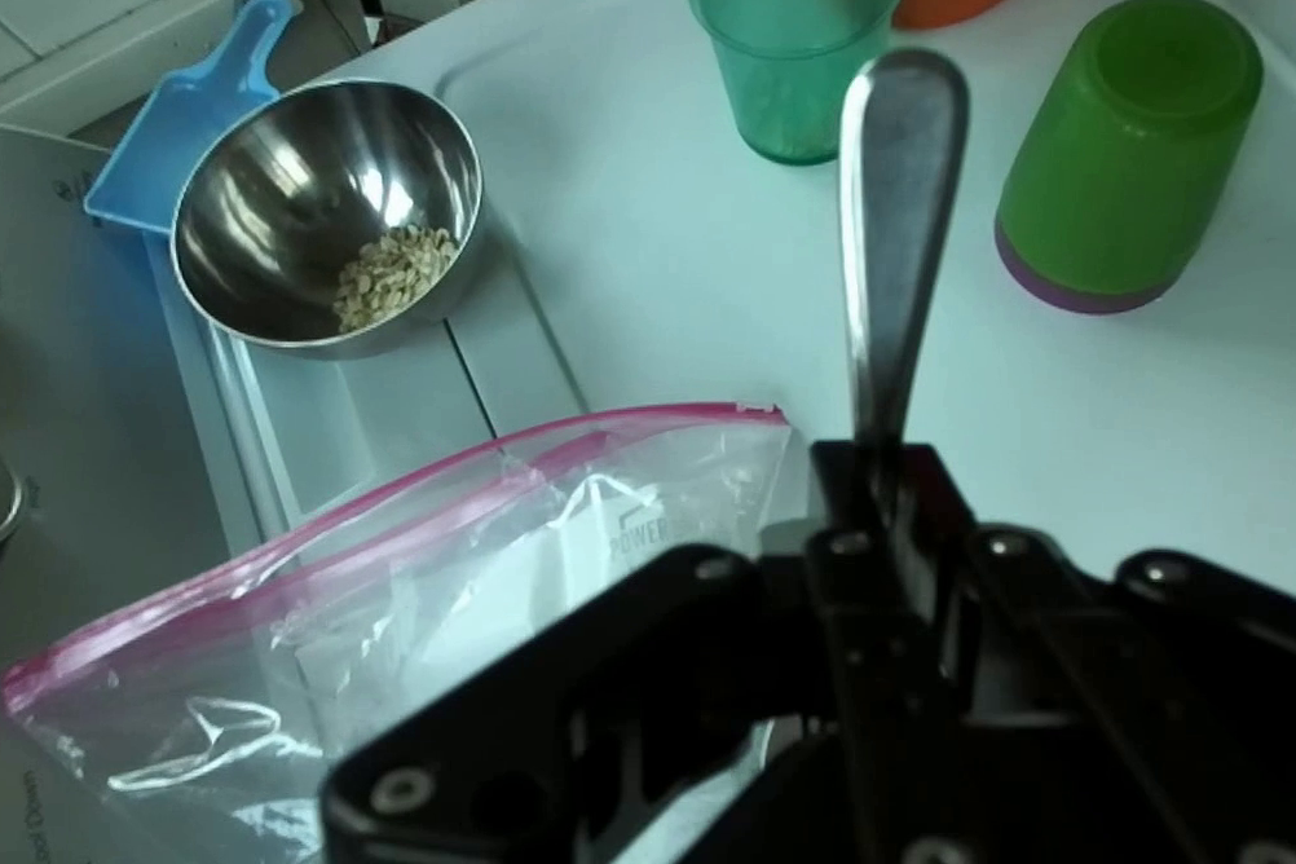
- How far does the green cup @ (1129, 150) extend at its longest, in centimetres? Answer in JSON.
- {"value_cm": 11.5}
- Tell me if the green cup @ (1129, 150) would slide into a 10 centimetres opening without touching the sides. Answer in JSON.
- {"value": true}
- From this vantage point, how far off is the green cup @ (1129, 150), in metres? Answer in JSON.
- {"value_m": 0.298}
